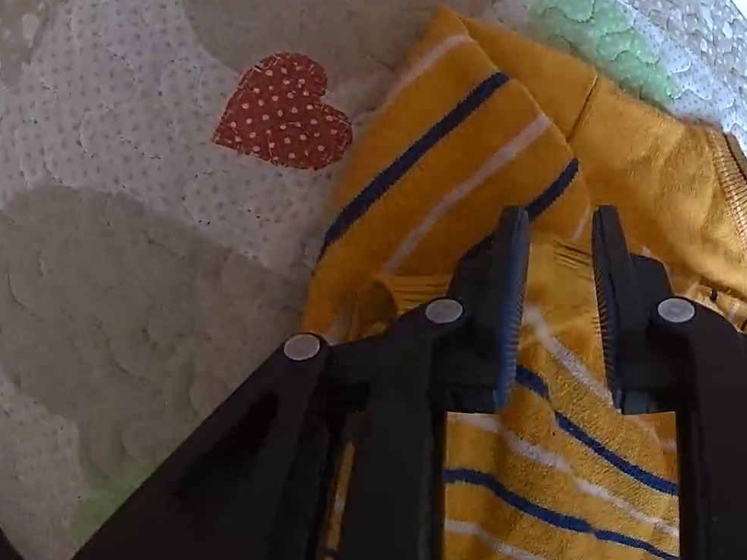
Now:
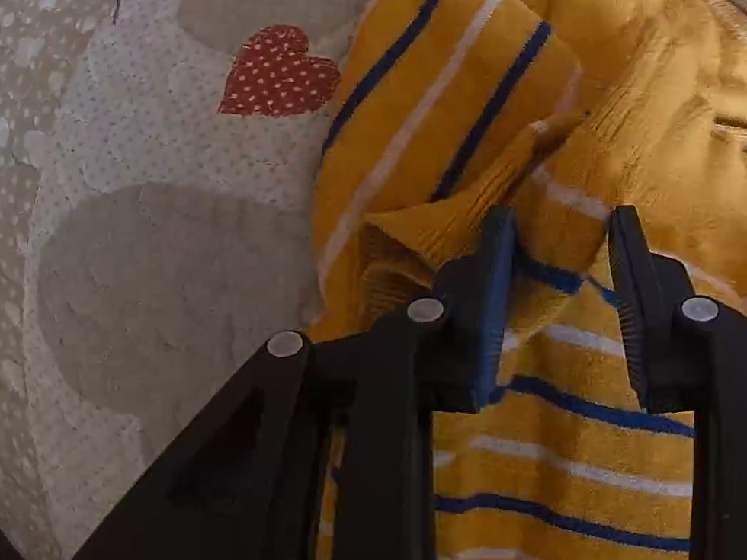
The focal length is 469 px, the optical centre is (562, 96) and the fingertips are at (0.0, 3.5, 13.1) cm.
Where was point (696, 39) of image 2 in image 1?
[694, 192]
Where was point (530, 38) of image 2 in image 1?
[557, 177]
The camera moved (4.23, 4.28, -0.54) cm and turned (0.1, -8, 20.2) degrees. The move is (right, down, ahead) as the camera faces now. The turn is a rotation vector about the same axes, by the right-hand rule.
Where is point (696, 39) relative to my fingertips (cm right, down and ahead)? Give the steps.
In image 1: (694, 192)
Lens distortion: small
Corrected for the turn = (694, 192) rotated by (-0.1, 8, -20.2) degrees = (794, 132)
Shift in x = 794 - 696 = 98 px
Pixels from centre = 794 - 562 = 232 px
Depth = (focal length * move right - pixels from centre * move ahead) / shift = (469 * 4.23 - 232 * (-0.54)) / 98 = (1983.87 - (-125.28)) / 98 = 2109.15 / 98 = 21.5 cm
Right of the camera ~ 6.3 cm
Down from the camera ~ -2.7 cm
From the fingertips = (right, down, depth) - fingertips = (6.3, -2.7, 21.5) - (0.0, 3.5, 13.1) = (6.3, -6.2, 8.4) cm
Would the fingertips close on that exact spot? no
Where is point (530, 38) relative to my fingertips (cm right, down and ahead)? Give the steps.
In image 1: (557, 177)
Lens distortion: small
Corrected for the turn = (557, 177) rotated by (-0.1, 8, -20.2) degrees = (650, 164)
Shift in y = 164 - 38 = 126 px
Pixels from centre = 164 - 96 = 68 px
Depth = (focal length * move down - pixels from centre * move ahead) / shift = (469 * 4.28 - 68 * (-0.54)) / 126 = (2007.32 - (-36.72)) / 126 = 2044.04 / 126 = 16.2 cm
Right of the camera = (x - centre x) * depth / focal length = (530 - 562) * 16.2 / 469 = -1.1 cm
Down from the camera = (y - centre y) * depth / focal length = (38 - 96) * 16.2 / 469 = -2.0 cm
From the fingertips = (right, down, depth) - fingertips = (-1.1, -2.0, 16.2) - (0.0, 3.5, 13.1) = (-1.1, -5.5, 3.1) cm
Would the fingertips close on that exact spot? no
